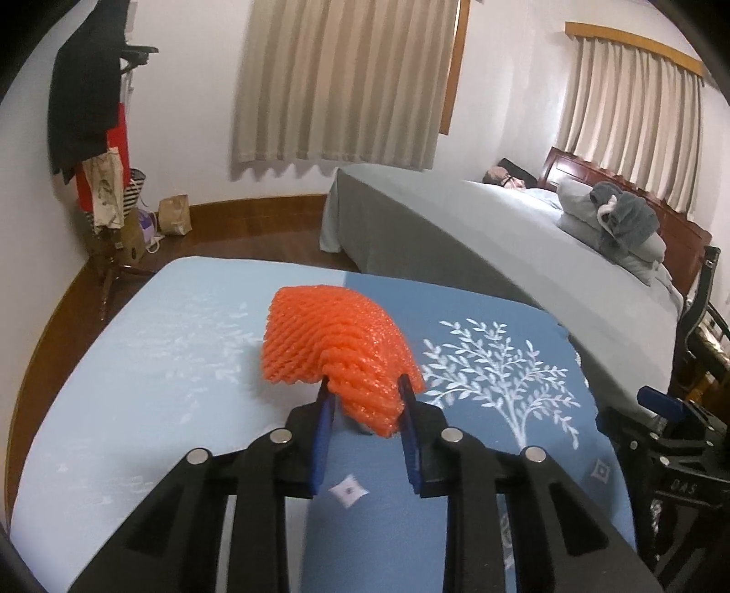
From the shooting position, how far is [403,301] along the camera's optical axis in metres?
0.335

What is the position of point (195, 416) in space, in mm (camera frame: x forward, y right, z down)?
(178, -131, 82)

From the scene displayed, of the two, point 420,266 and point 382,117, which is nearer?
point 420,266

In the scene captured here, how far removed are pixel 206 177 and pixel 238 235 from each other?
0.488 m

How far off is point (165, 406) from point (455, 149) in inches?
106.68

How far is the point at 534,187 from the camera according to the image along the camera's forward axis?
2155 millimetres

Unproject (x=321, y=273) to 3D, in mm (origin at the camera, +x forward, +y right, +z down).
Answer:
(357, -56, -48)

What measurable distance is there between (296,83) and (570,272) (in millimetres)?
1802

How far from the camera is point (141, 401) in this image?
171mm

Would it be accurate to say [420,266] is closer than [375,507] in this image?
No

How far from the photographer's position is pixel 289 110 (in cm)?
139.9

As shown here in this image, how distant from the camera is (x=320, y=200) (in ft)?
6.372

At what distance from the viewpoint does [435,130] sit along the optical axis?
73.33 inches

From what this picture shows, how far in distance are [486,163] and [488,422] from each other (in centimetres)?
293.6

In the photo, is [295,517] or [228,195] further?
[228,195]

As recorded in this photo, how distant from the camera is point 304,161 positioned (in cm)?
172.7

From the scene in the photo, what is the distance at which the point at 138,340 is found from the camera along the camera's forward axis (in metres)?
0.219
